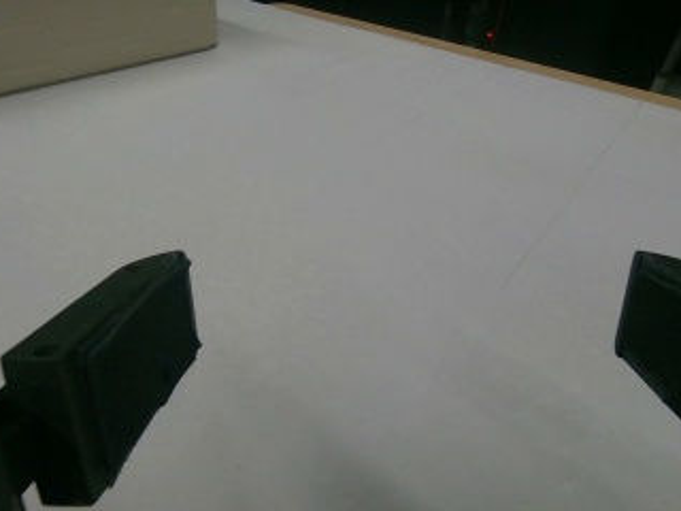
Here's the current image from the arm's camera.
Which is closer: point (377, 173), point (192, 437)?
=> I'd say point (192, 437).
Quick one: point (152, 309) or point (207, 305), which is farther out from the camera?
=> point (207, 305)
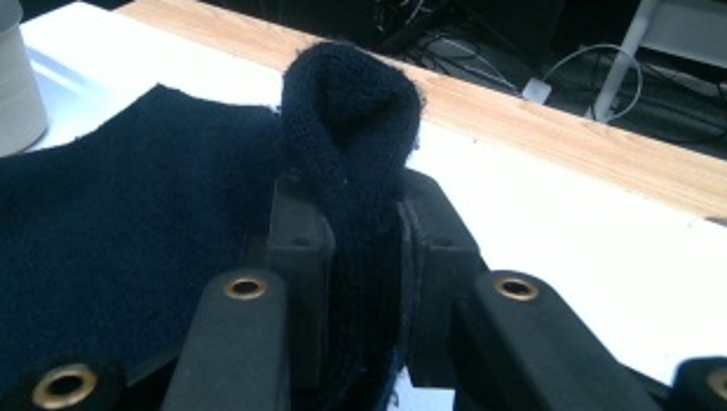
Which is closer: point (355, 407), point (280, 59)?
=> I'd say point (355, 407).
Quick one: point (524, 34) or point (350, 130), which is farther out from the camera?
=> point (524, 34)
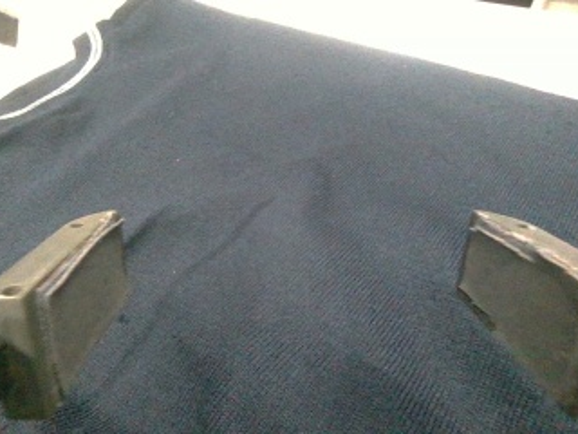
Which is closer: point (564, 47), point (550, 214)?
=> I'd say point (550, 214).
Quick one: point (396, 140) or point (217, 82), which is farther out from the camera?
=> point (217, 82)
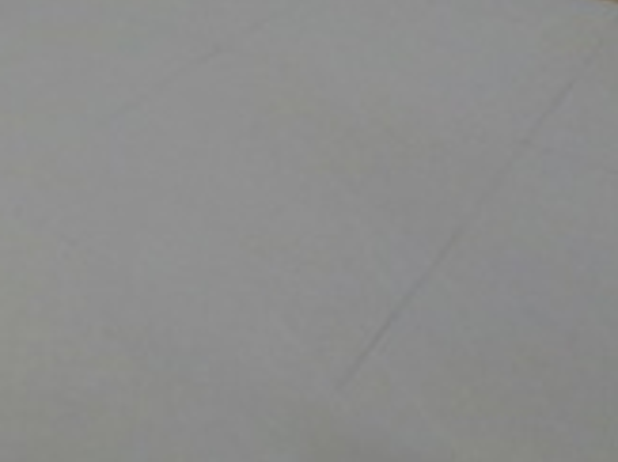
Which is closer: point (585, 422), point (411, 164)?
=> I'd say point (585, 422).
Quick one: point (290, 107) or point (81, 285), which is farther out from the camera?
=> point (290, 107)
